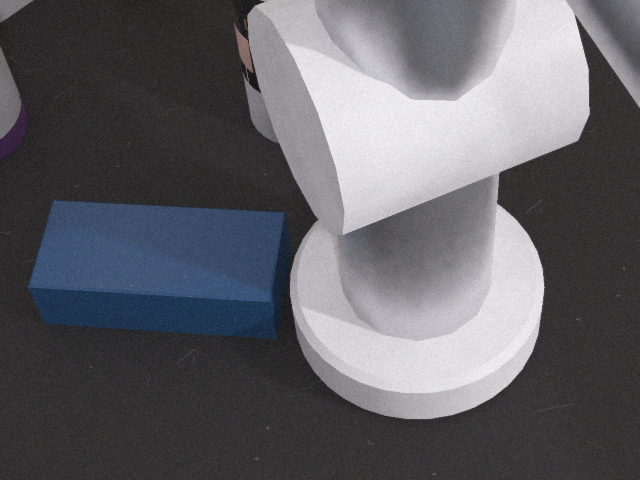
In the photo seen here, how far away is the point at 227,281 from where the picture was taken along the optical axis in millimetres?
631

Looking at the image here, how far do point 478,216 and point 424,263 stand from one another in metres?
0.032

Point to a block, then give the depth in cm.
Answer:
[162,268], 63.8 cm

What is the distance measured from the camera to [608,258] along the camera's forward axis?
2.194 ft

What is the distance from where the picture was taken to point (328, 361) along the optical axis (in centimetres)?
60.9

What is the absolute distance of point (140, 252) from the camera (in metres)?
0.645

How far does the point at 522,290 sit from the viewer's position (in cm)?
62.0

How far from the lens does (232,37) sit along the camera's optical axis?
78.1 cm

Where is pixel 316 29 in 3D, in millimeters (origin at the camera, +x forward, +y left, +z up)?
(462, 1, 78)

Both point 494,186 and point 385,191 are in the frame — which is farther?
point 494,186

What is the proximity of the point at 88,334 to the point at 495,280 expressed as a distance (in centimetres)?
21.6

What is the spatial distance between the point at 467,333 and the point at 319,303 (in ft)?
0.245

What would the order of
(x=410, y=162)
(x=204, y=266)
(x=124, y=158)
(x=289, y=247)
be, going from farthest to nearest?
(x=124, y=158) > (x=289, y=247) > (x=204, y=266) > (x=410, y=162)

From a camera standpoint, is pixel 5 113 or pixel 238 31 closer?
pixel 238 31

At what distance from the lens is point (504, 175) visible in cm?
70.5

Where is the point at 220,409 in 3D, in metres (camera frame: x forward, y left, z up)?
(0.633, 0.050, -0.086)

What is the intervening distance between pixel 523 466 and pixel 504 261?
4.01 inches

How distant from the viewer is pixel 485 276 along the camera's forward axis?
599 mm
